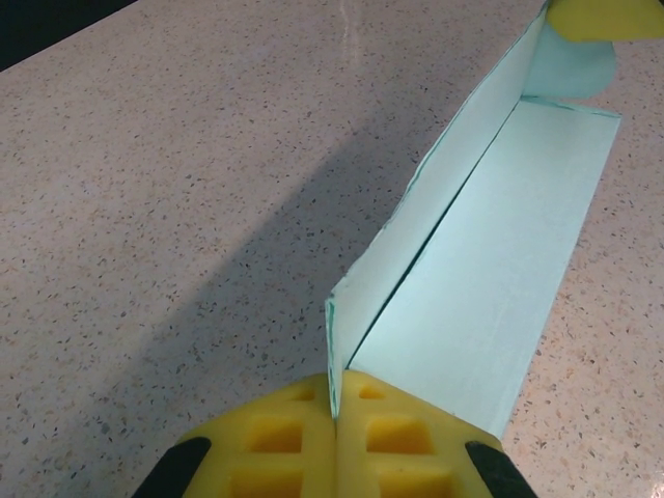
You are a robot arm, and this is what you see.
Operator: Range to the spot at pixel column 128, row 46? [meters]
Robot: 0.397 m
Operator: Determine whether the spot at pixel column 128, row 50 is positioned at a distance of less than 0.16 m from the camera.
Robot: nope
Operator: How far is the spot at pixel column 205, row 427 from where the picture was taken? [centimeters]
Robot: 6.7 cm
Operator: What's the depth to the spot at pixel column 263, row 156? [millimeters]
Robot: 305 mm
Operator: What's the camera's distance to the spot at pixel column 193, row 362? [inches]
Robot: 8.6 in
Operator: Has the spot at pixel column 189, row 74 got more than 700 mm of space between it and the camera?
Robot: nope
